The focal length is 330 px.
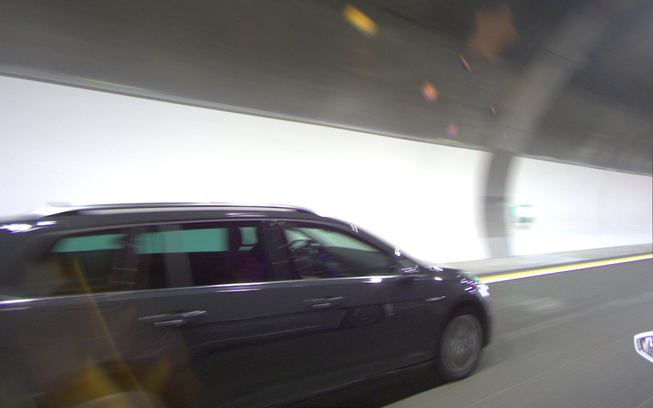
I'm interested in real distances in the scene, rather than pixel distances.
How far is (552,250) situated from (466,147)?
5.38 meters

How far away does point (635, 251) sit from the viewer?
11749 millimetres

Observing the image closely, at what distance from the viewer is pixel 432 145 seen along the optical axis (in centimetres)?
861

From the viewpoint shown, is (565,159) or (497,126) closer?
(497,126)

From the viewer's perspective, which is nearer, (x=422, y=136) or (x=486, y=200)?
(x=422, y=136)

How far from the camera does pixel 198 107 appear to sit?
5.69 m

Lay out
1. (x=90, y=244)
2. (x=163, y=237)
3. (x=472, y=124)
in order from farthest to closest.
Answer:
(x=472, y=124) → (x=90, y=244) → (x=163, y=237)

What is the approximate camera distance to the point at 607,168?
44.5 feet

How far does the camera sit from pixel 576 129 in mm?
11261

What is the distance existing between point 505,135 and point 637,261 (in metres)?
5.24

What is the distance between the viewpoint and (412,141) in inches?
324

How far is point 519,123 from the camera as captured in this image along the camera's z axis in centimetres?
985

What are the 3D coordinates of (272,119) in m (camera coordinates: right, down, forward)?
(-1.07, -1.60, 6.39)

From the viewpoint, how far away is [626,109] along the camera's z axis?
38.5ft

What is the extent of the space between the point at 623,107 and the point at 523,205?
4980 mm

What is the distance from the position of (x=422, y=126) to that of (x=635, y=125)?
1036 centimetres

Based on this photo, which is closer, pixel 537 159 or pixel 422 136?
pixel 422 136

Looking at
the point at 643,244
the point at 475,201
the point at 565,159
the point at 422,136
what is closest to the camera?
the point at 422,136

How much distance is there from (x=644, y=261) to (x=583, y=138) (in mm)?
4318

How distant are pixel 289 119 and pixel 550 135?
8.96 m

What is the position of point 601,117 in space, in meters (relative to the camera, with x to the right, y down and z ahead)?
(9.33, -2.93, 11.46)

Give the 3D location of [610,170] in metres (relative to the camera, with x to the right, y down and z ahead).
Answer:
(11.58, -1.41, 13.77)

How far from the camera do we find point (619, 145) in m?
13.1
